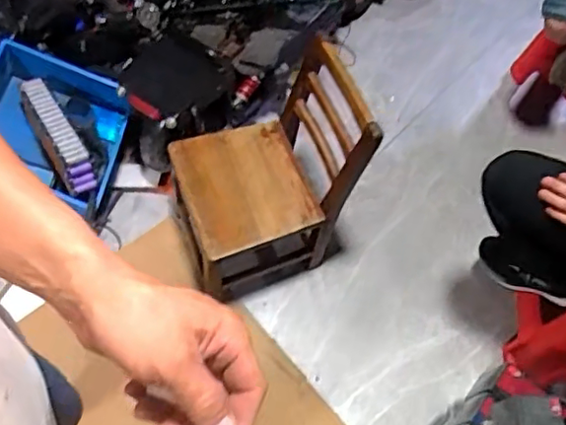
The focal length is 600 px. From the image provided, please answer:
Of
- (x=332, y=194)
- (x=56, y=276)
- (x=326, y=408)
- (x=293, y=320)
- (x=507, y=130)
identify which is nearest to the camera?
(x=56, y=276)

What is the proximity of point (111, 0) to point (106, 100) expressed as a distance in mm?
262

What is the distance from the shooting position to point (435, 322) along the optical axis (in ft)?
4.940

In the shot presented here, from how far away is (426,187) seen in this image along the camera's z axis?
158.3 cm

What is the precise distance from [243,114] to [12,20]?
633 mm

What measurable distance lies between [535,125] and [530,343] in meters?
0.728

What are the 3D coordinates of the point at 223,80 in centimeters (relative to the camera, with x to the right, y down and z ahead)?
(-13.8, -30.5, 137.8)

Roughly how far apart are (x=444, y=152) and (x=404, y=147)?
111 millimetres

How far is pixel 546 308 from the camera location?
1350mm

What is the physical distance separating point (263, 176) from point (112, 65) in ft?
1.985

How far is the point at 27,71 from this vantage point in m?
1.476

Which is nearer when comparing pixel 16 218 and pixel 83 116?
pixel 16 218

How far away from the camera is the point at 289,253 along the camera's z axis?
1447 mm

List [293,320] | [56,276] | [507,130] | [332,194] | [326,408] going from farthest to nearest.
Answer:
[507,130]
[293,320]
[326,408]
[332,194]
[56,276]

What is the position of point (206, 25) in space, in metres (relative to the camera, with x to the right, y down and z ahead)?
(-0.187, -0.459, 1.462)

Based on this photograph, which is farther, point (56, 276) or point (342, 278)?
point (342, 278)

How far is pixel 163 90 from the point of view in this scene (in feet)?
4.993

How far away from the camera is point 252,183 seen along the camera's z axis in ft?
4.209

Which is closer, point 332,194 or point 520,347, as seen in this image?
point 332,194

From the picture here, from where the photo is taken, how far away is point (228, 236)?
4.065 feet

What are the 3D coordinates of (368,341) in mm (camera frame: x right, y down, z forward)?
(214, 325, 1511)

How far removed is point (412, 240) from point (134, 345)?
1.311 metres

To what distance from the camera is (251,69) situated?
1435 millimetres
